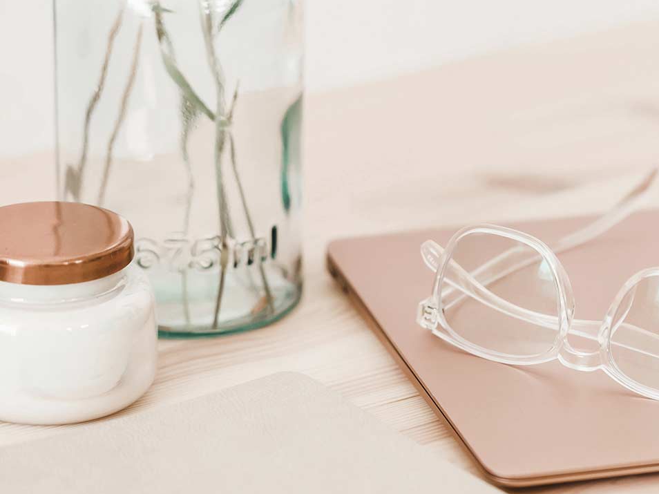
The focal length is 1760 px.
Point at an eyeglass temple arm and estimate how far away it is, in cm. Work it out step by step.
Position in the image: (562, 245)
Edges: (443, 291), (658, 173)
Size in the image = √((658 - 443)² + (291 - 173)²) = 245 px
Physical size ≈ 10.0 cm
Depth = focal length × physical size / size in the image = 1760 × 10.0 / 245 = 71.8 cm
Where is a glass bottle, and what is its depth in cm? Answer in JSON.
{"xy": [186, 79], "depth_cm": 61.9}
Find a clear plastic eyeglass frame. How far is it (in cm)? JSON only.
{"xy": [593, 331], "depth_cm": 62.7}
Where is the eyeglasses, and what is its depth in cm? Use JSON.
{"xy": [631, 332], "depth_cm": 59.9}
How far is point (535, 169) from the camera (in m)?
0.841
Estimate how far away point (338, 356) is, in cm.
63.0
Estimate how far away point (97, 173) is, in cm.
63.3
